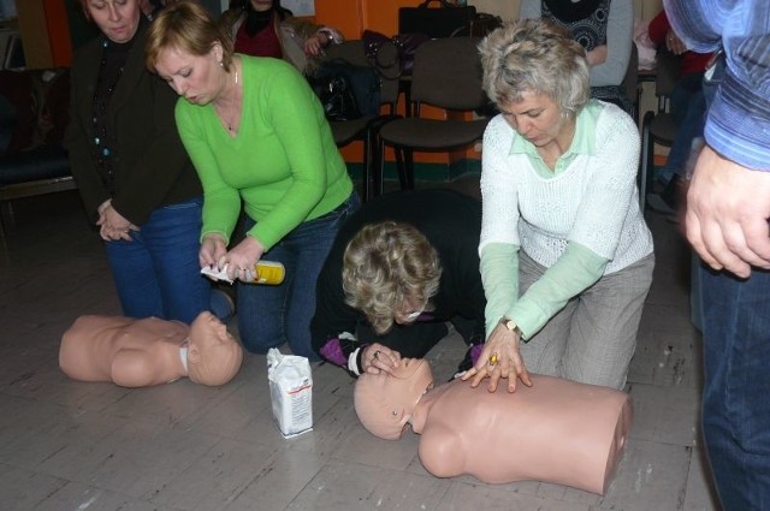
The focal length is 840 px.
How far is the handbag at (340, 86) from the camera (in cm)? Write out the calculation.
Opposite edges: (308, 81), (380, 81)
Real size ≈ 34.3 cm
Size in pixels = 380 − 308 = 72 px
Distance from the camera = focal length × real size / size in pixels = 840 × 34.3 / 72 = 400.2 cm
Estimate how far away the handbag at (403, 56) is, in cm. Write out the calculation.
Opposite edges: (362, 34), (429, 38)
Real size ≈ 33.6 cm
Size in pixels = √((429 − 362)² + (38 − 34)²) = 67 px
Distance from the camera = focal length × real size / size in pixels = 840 × 33.6 / 67 = 421.3 cm
